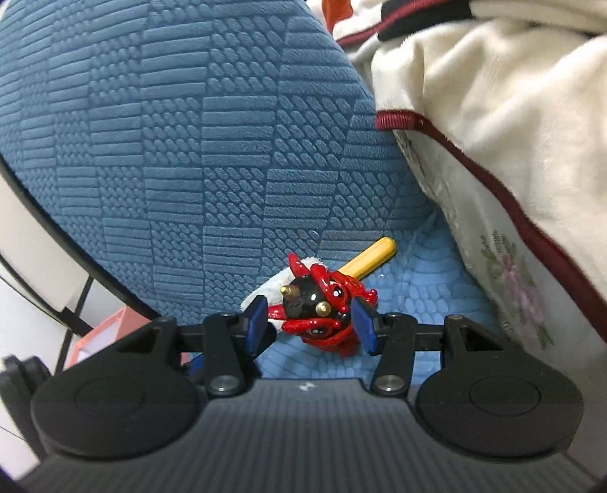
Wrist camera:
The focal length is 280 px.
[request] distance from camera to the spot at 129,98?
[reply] ~184 mm
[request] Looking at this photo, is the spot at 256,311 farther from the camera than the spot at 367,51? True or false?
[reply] false
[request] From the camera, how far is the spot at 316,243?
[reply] ~278 mm
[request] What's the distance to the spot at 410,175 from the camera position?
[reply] ~233 mm
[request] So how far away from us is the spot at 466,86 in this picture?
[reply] ~108 mm
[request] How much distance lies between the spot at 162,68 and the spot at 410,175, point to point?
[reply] ~228 mm
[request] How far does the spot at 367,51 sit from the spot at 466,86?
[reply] ~107 mm
